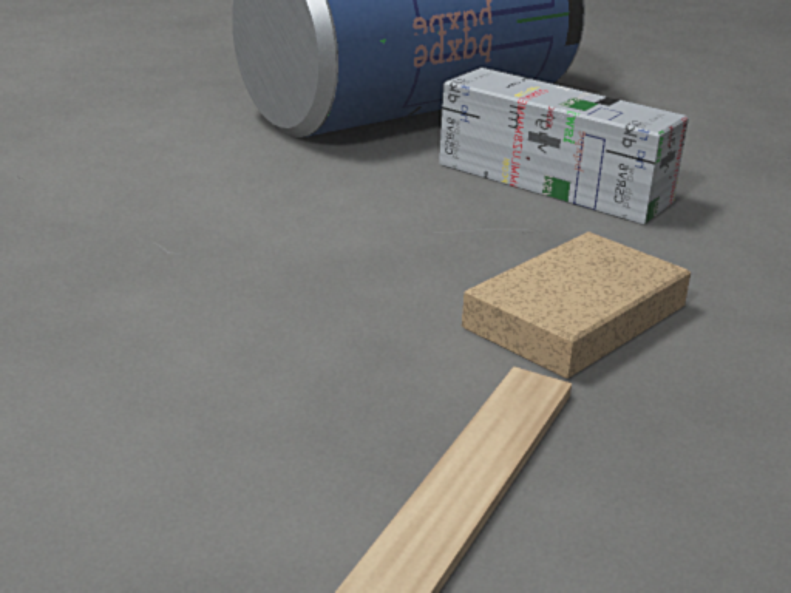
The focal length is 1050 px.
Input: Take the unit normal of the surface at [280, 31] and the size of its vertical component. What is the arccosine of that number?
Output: 90 deg
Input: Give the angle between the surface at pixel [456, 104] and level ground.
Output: 90 deg
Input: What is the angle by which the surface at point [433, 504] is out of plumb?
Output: 90 deg
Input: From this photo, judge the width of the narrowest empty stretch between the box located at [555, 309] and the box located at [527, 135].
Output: 4 centimetres
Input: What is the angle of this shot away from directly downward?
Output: 62 deg
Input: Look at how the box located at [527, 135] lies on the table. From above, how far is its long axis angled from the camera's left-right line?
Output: 36 deg
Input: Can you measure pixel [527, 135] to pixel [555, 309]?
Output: 10 centimetres
